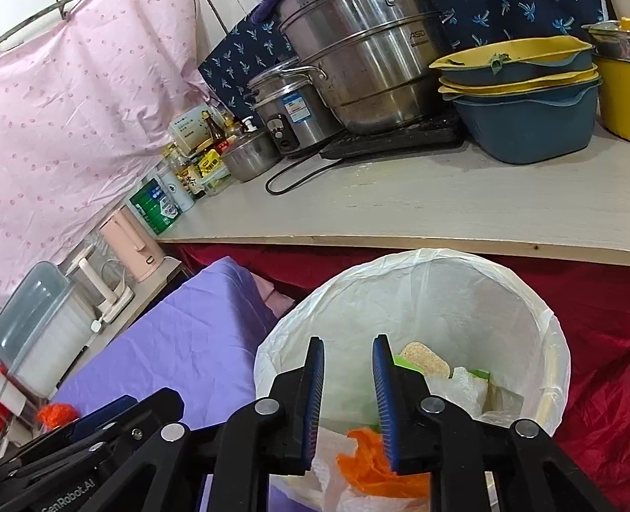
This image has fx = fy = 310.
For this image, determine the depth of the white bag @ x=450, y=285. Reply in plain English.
The depth of the white bag @ x=450, y=285 is 28.9 cm.

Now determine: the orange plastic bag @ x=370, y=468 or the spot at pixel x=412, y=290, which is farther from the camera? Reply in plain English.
Out of the orange plastic bag @ x=370, y=468 and the spot at pixel x=412, y=290, the one further from the camera is the spot at pixel x=412, y=290.

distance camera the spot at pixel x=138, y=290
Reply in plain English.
The camera sees the spot at pixel x=138, y=290 at a depth of 87.6 cm.

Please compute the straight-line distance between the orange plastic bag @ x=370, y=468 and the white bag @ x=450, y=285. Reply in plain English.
distance from the orange plastic bag @ x=370, y=468 to the white bag @ x=450, y=285 is roughly 20.4 cm

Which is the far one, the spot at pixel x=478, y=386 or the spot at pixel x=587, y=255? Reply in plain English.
Of the spot at pixel x=478, y=386 and the spot at pixel x=587, y=255, the one sitting further away is the spot at pixel x=478, y=386.

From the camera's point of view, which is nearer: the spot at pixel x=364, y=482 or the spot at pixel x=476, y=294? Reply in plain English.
The nearer to the camera, of the spot at pixel x=364, y=482 and the spot at pixel x=476, y=294, is the spot at pixel x=364, y=482.

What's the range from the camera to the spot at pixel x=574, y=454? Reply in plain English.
In camera coordinates, the spot at pixel x=574, y=454 has a depth of 36.1 cm.

